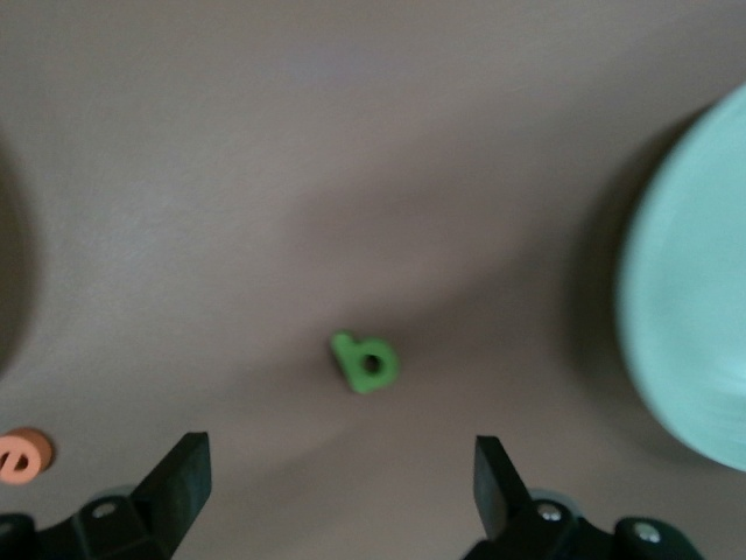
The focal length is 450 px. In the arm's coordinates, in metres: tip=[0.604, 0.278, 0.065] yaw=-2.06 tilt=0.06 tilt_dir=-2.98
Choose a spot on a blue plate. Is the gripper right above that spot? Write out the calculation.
Blue plate: at (682, 267)
Where the gripper would land: (348, 385)
Error right in the image ~ 0.164 m
Error up in the image ~ 0.054 m
Image right, in the arm's axes = (cos(yaw), sin(yaw)) = (cos(-2.06), sin(-2.06)) = (-0.470, -0.883)
Image up, in the arm's axes = (-sin(yaw), cos(yaw)) = (0.883, -0.470)
Move = error right * image right + error up * image up = 0.164 * (-0.470, -0.883) + 0.054 * (0.883, -0.470) = (-0.029, -0.170) m
Target = tip + move = (0.604, 0.278) + (-0.029, -0.170) = (0.575, 0.108) m
Distance to move = sqrt((-0.029)**2 + (-0.170)**2) = 0.172 m
Lined up (within 0.02 m)? 0.172 >= 0.02, so no
